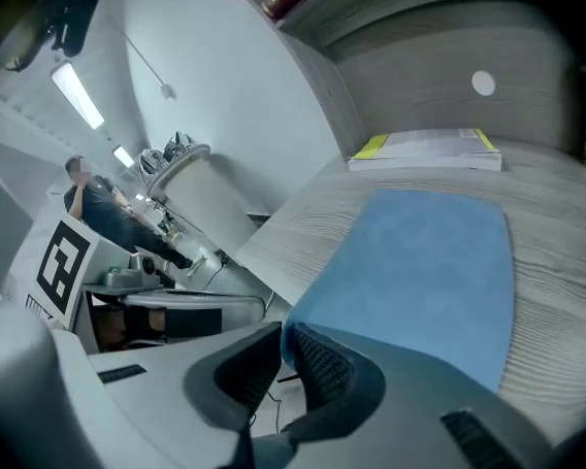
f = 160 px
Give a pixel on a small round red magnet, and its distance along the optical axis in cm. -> No small round red magnet in view, so I can't say.
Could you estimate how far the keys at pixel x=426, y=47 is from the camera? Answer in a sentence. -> I can't spot any keys.
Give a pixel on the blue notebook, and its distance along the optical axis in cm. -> x=427, y=270, 11.4 cm
